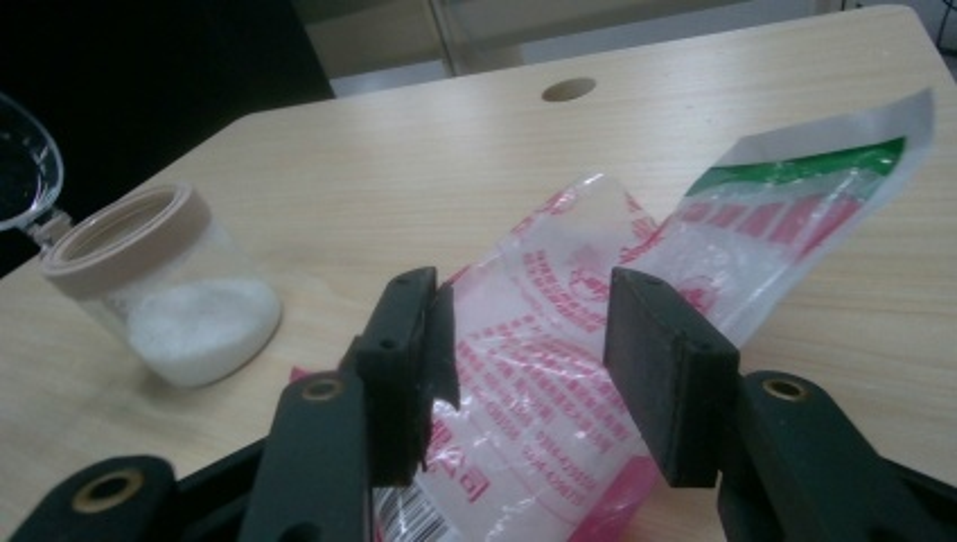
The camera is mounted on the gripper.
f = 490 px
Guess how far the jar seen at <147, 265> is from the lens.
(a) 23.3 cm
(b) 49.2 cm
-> a
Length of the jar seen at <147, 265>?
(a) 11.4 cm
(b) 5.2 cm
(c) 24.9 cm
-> a
